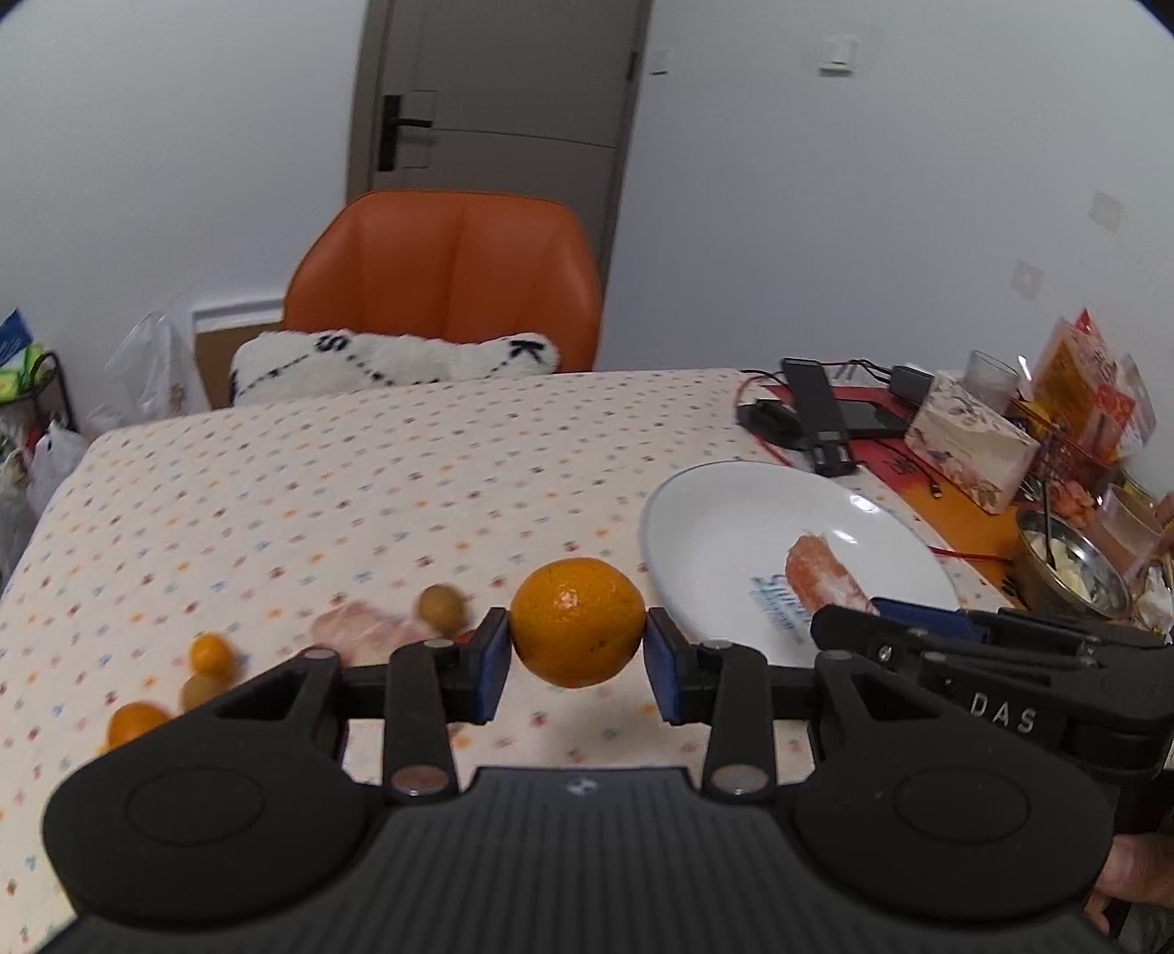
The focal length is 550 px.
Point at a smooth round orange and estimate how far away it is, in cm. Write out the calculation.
Position in the image: (577, 614)
Opposite edges: (565, 559), (590, 685)
Size in the image = sqrt((590 - 565)**2 + (685 - 559)**2) = 128 px
Actual size ~ 3.4 cm
Distance = focal length * actual size / size in the image = 550 * 3.4 / 128 = 14.6 cm
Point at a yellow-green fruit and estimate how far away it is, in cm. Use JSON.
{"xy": [442, 607], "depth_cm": 25.1}
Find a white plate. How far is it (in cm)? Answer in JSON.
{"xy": [719, 528], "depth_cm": 34.3}
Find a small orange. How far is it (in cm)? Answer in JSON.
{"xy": [210, 657], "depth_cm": 20.0}
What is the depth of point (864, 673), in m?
0.087
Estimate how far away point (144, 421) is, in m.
1.115
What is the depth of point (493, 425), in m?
0.445
